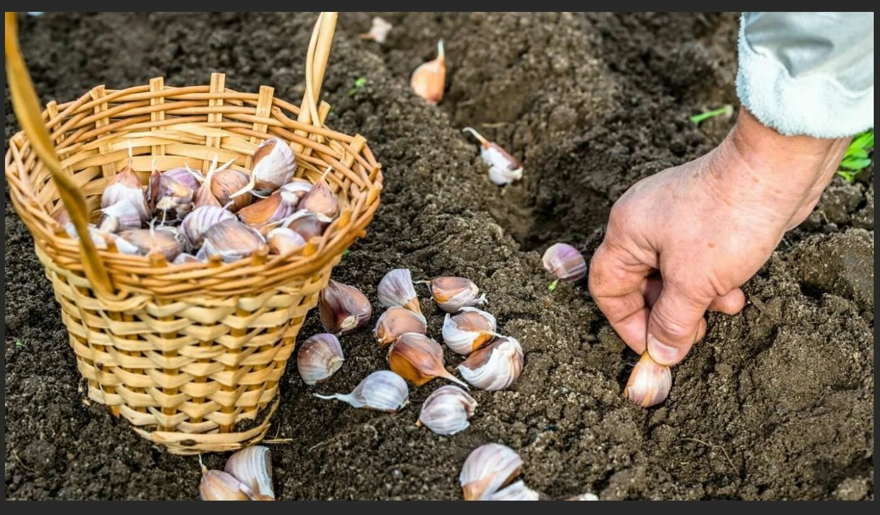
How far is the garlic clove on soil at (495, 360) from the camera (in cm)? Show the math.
Edges: (464, 380), (520, 344)
Physical span: about 3.3 cm
Span in the image = sqrt((520 - 464)^2 + (380 - 344)^2) = 67 px
Focal length: about 1730 px
Distance = focal length * physical span / span in the image = 1730 * 3.3 / 67 = 85.2 cm
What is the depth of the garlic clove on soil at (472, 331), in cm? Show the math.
Edges: (441, 330), (496, 330)
Physical span: about 2.8 cm
Span in the image = 496 - 441 = 55 px
Distance = focal length * physical span / span in the image = 1730 * 2.8 / 55 = 88.1 cm
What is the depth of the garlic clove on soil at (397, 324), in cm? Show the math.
Edges: (374, 328), (427, 328)
Physical span: about 2.7 cm
Span in the image = 427 - 374 = 53 px
Distance = focal length * physical span / span in the image = 1730 * 2.7 / 53 = 88.1 cm
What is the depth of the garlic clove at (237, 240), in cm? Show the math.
Edges: (200, 252), (258, 232)
Physical span: about 2.8 cm
Span in the image = sqrt((258 - 200)^2 + (252 - 232)^2) = 61 px
Distance = focal length * physical span / span in the image = 1730 * 2.8 / 61 = 79.4 cm
